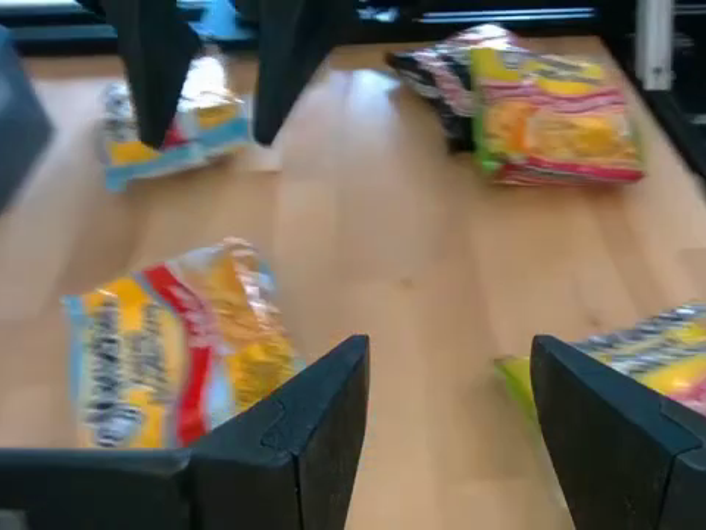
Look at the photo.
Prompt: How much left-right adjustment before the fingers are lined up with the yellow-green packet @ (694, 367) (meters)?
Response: right by 0.138 m

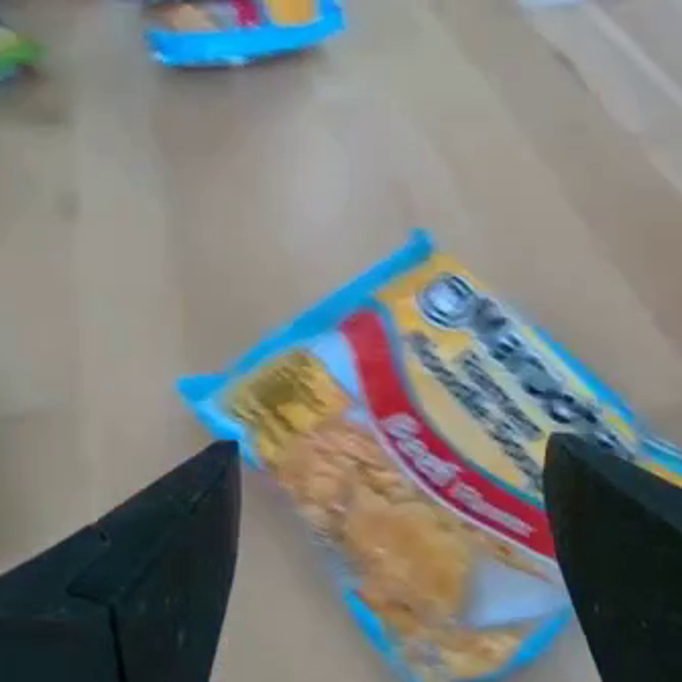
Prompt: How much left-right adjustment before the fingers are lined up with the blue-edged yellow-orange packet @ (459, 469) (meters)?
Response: right by 0.029 m

